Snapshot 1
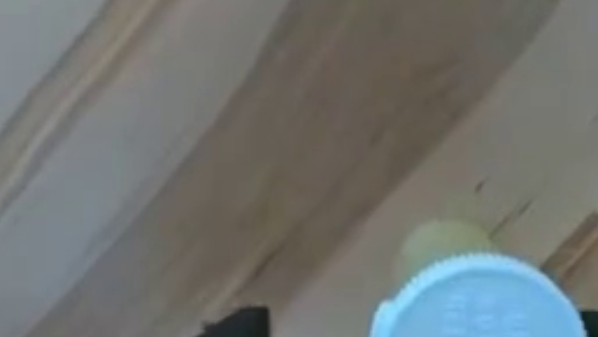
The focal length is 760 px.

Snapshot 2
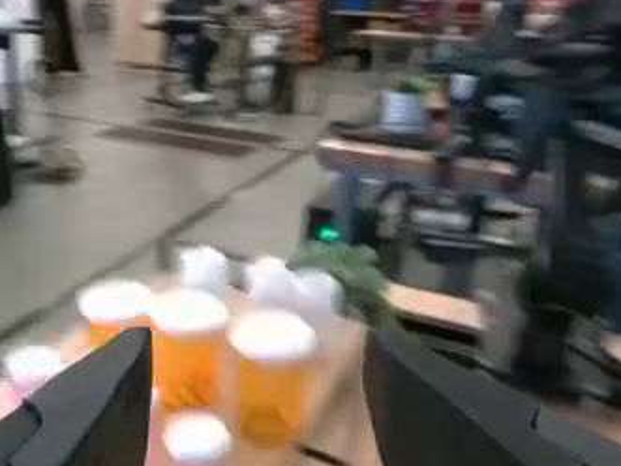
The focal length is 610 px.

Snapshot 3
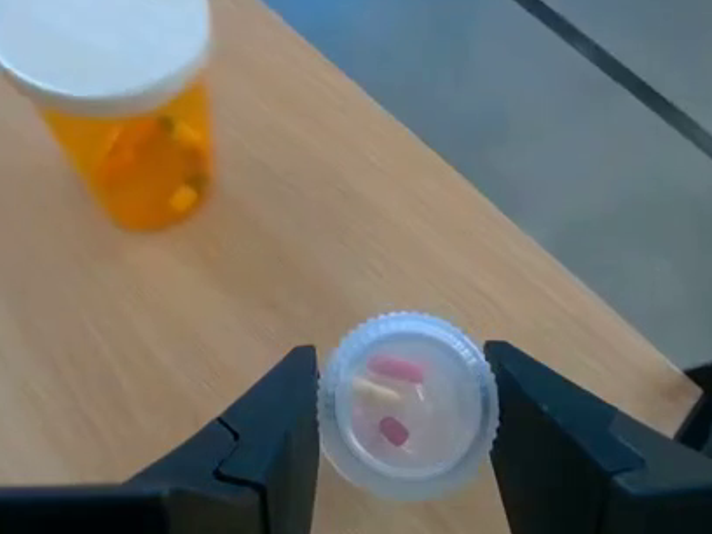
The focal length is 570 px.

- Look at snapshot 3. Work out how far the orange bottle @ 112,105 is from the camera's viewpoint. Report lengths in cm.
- 11.1 cm
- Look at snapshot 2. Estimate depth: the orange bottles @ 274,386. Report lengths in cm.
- 34.3 cm
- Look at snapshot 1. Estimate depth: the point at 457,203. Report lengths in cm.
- 14.6 cm
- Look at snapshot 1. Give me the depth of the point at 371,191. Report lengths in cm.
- 14.8 cm
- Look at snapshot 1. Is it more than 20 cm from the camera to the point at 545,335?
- no
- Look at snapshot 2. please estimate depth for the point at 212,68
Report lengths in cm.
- 505.9 cm
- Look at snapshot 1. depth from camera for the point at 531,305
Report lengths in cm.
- 8.8 cm
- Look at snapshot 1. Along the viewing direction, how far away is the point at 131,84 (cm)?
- 15.2 cm
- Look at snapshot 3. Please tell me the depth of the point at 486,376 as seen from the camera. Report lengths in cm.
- 9.3 cm
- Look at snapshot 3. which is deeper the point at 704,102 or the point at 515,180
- the point at 704,102
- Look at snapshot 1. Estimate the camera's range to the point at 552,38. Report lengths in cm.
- 14.2 cm
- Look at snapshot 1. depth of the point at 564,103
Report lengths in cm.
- 14.3 cm
